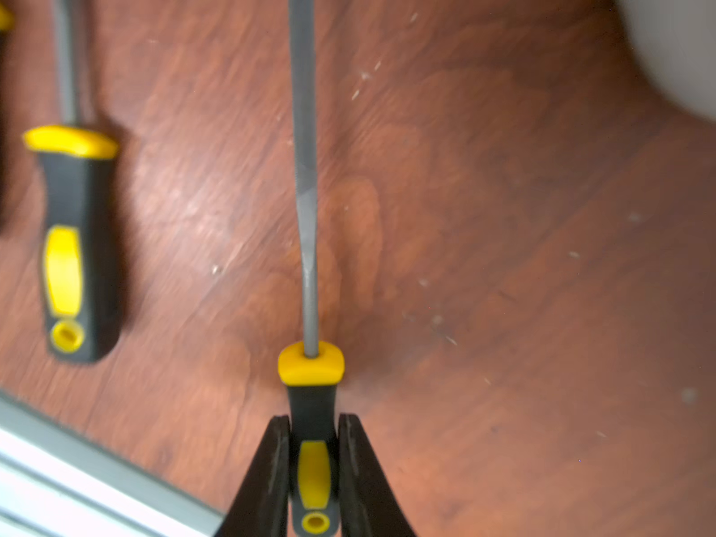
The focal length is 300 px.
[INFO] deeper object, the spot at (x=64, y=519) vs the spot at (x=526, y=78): the spot at (x=64, y=519)
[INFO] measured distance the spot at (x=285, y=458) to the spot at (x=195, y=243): 6 centimetres
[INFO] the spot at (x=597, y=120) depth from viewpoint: 9 centimetres
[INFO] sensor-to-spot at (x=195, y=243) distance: 8 centimetres
